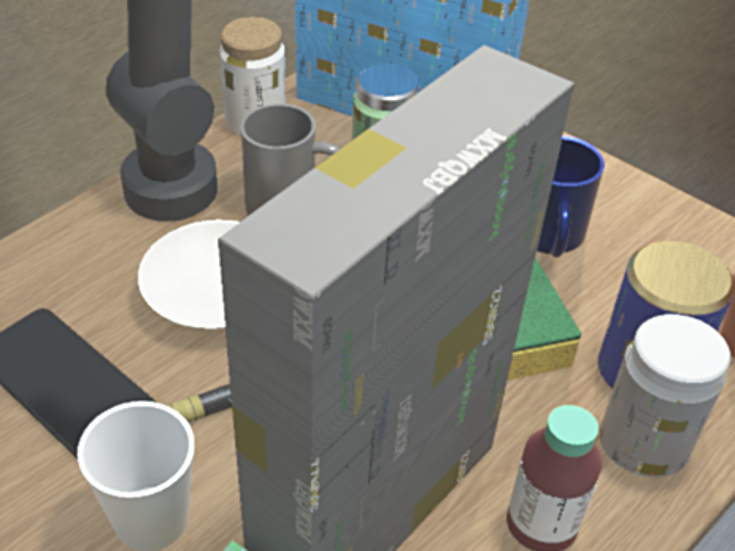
Question: depth from camera for the phone @ (x=56, y=375)
Tell me briefly.
Answer: I'd say 78.1 cm.

Question: Which is farther away in this picture, pixel (x=581, y=65) or pixel (x=80, y=377)? Tell me briefly.
Answer: Pixel (x=581, y=65) is deeper.

Question: what is distance of the mug @ (x=277, y=162) to the camera
Tell me briefly.
Answer: Somewhere near 87.5 cm.

Question: i need the depth for pixel (x=205, y=70)
Tell me briefly.
Answer: The depth is 254.9 cm.

Question: Work out which of pixel (x=75, y=410) and pixel (x=554, y=84) is closer to the camera. Tell me briefly.
Answer: Pixel (x=554, y=84) is closer.

Question: Distance of pixel (x=164, y=307) from the lens? Tell me briefly.
Answer: I'd estimate 83.3 cm.

Question: Is pixel (x=170, y=326) at less than 200 cm from the camera? Write 1 for yes and 0 for no.
Answer: 1

